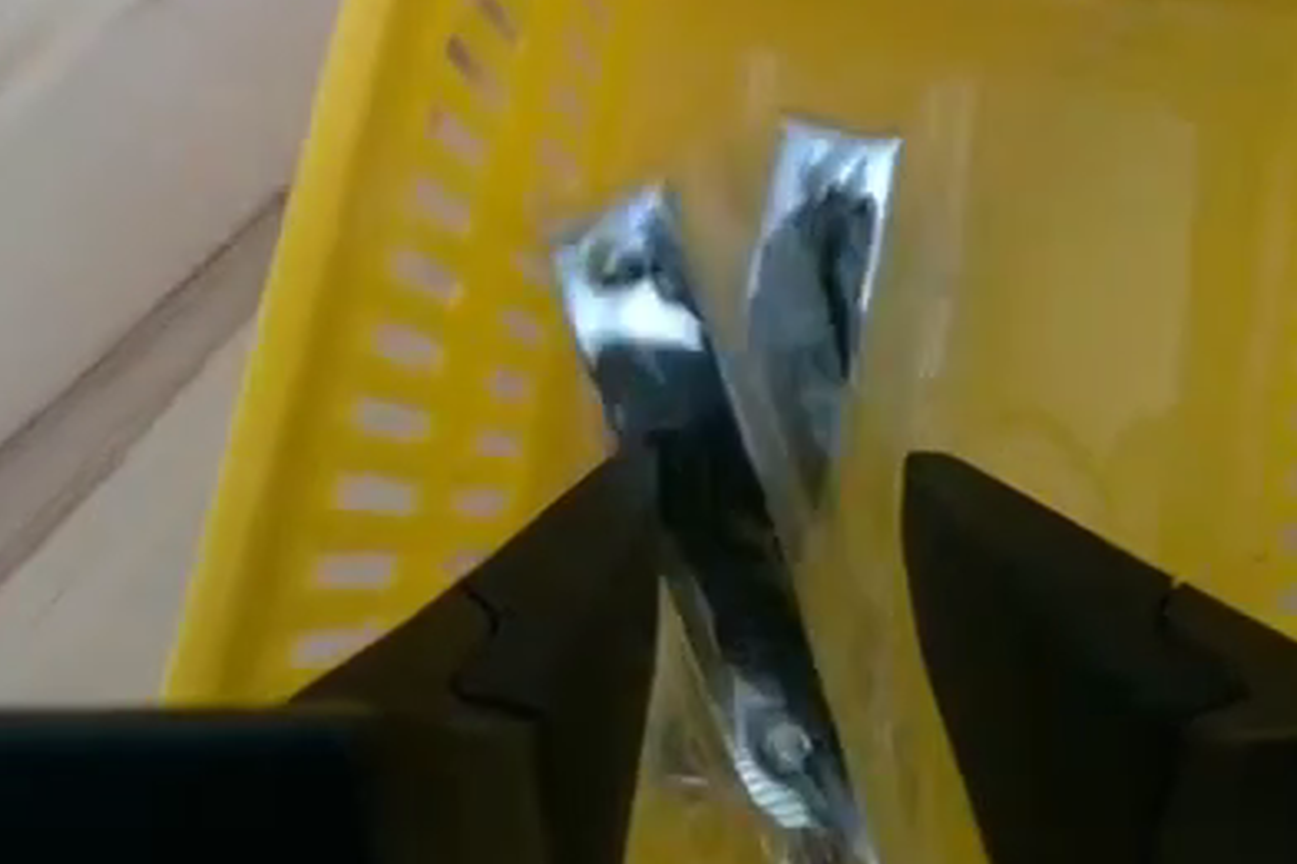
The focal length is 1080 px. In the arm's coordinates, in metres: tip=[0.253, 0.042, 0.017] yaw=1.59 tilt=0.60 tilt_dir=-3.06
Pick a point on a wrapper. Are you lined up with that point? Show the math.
Wrapper: pixel (762, 743)
Going straight down, the gripper lands at: (787, 511)
Gap right in the picture ≈ -0.003 m
Gap up in the picture ≈ -0.024 m
Picture right, in the arm's axes = (cos(yaw), sin(yaw)) = (cos(1.59), sin(1.59)) = (-0.019, 1.000)
Picture up, in the arm's axes = (-sin(yaw), cos(yaw)) = (-1.000, -0.019)
Move = gap right * picture right + gap up * picture up = -0.003 * (-0.019, 1.000) + (-0.024) * (-1.000, -0.019) = (0.024, -0.003) m
New position = tip + move = (0.253, 0.042) + (0.024, -0.003) = (0.277, 0.039) m
Distance to move = sqrt(0.024^2 + (-0.003)^2) = 0.024 m
Lined up (within 0.02 m)? 0.024 >= 0.02, so no
